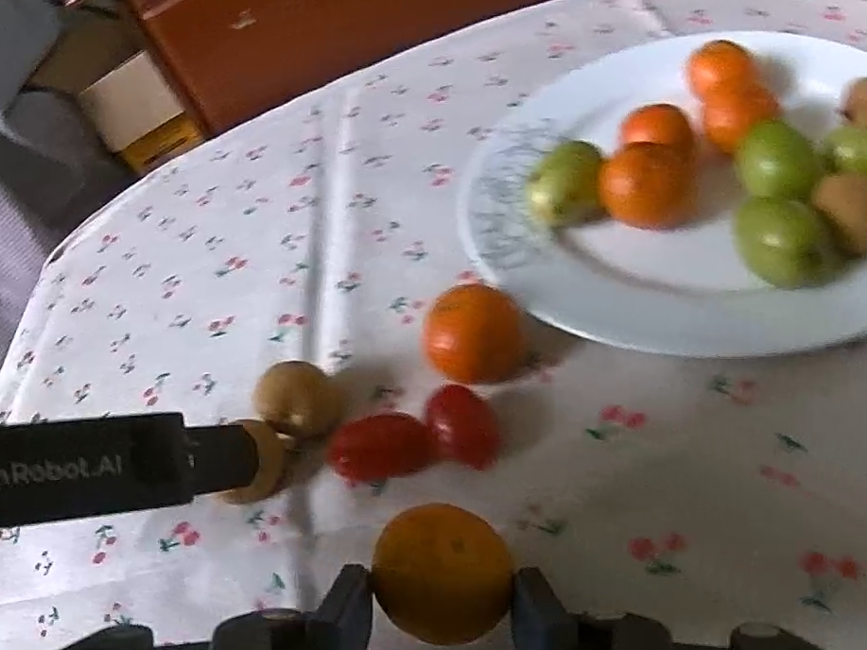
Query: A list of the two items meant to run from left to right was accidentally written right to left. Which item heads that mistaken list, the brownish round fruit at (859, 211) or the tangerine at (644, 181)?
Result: The brownish round fruit.
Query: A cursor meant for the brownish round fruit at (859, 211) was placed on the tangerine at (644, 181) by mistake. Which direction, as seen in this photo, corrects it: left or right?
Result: Right.
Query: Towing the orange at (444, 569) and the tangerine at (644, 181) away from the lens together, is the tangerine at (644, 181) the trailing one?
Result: No.
